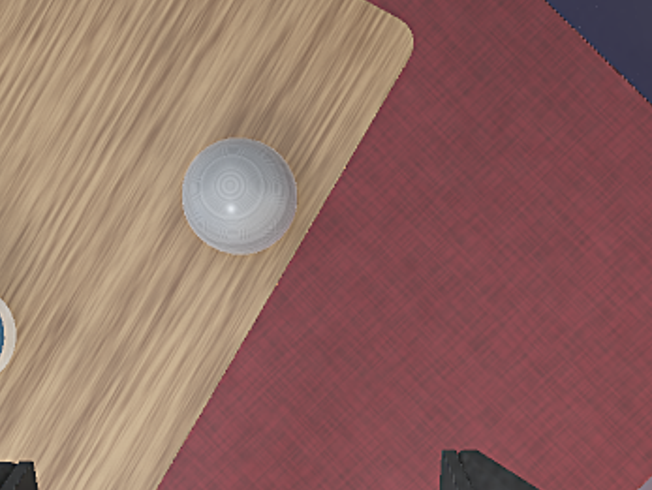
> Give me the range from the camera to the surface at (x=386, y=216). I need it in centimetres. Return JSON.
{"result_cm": 42.0}
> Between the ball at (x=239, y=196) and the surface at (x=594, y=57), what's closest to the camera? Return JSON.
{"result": "ball at (x=239, y=196)"}
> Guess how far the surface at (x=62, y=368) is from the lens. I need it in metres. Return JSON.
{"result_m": 0.413}
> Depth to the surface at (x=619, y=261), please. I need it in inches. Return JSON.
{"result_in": 16.3}
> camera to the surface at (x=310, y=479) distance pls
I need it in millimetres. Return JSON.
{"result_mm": 403}
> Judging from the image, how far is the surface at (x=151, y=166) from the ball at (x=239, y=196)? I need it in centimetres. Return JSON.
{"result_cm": 10.0}
